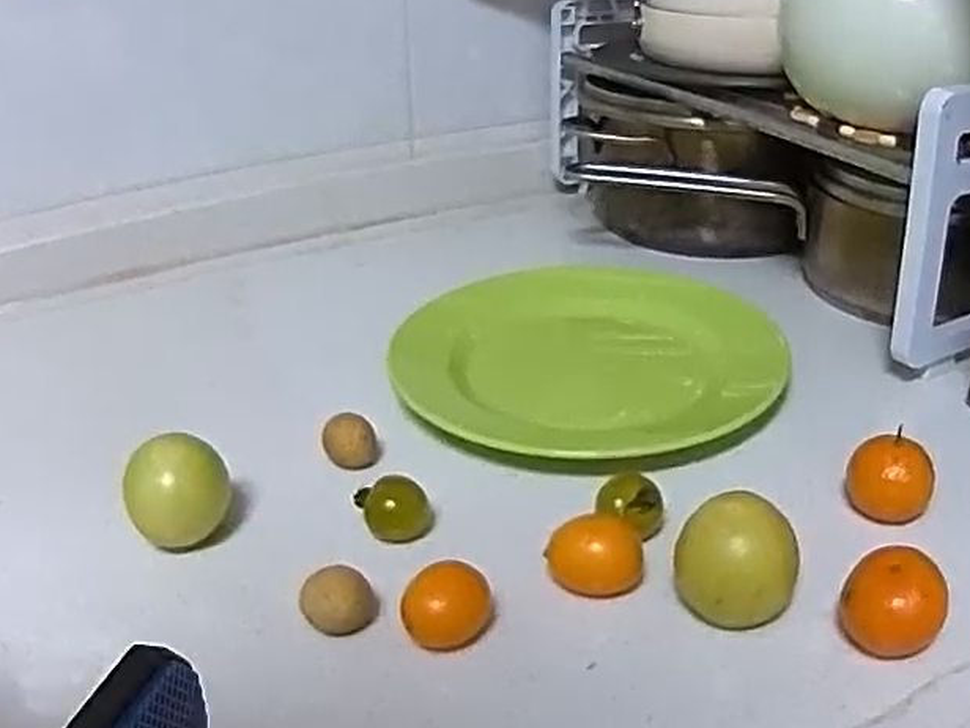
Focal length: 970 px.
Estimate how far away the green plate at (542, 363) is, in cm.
53.0
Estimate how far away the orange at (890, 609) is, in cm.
36.4
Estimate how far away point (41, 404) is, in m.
0.51
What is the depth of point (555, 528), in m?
0.43
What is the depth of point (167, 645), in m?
0.35
